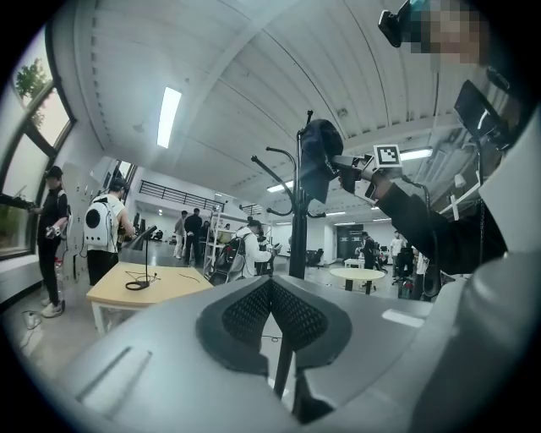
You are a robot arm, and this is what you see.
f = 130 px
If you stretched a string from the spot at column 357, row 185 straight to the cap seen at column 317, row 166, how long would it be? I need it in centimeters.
approx 12.1 centimeters

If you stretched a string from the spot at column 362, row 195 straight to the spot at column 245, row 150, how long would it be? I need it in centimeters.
approx 237.5 centimeters

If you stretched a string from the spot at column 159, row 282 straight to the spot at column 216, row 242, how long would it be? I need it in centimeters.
approx 235.1 centimeters

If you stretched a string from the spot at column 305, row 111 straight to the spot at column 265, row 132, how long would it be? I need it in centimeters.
approx 68.1 centimeters

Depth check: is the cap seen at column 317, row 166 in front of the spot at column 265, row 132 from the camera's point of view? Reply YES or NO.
YES

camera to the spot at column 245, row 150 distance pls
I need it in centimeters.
I'd say 221.4 centimeters.

